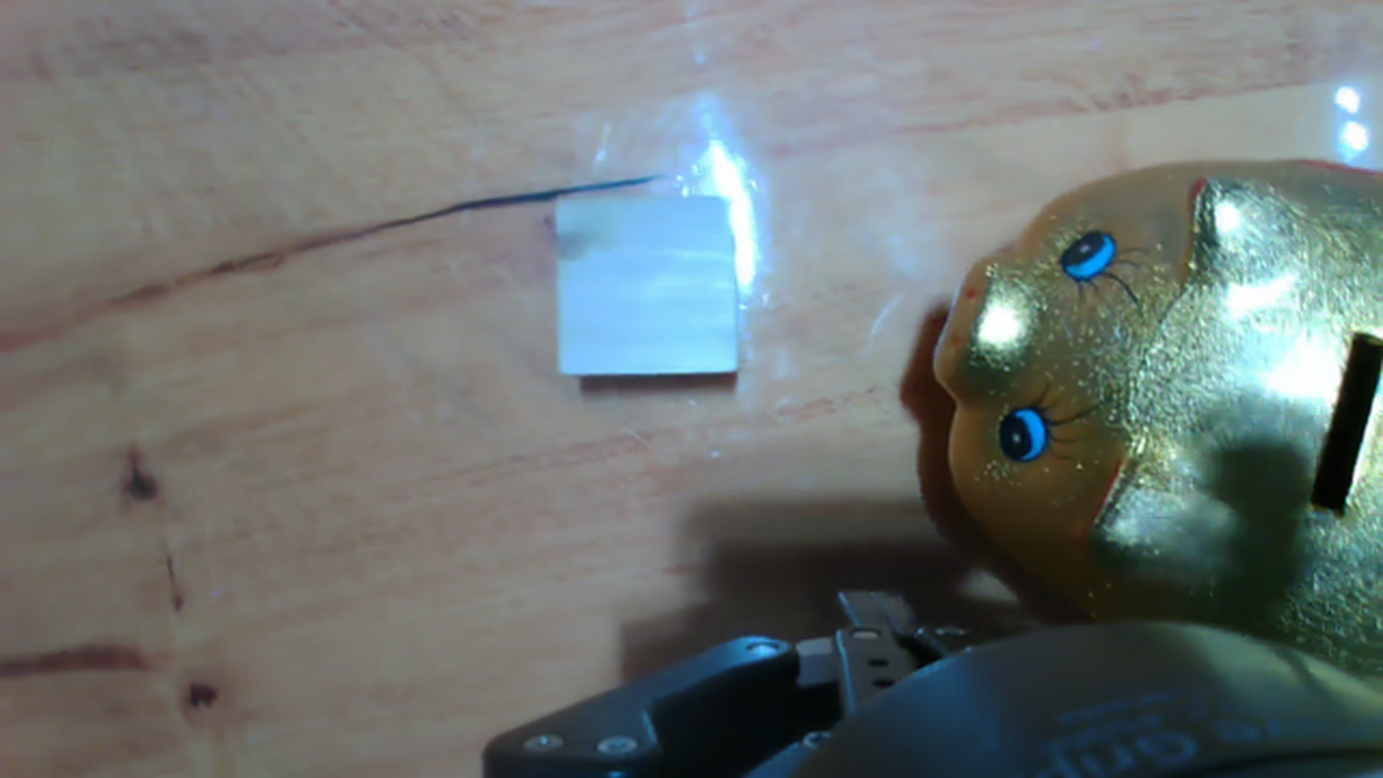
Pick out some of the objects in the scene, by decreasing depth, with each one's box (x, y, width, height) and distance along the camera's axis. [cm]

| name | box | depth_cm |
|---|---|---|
| white square block | [555, 197, 184, 179] | 26.9 |
| gold piggy bank | [936, 162, 447, 512] | 21.1 |

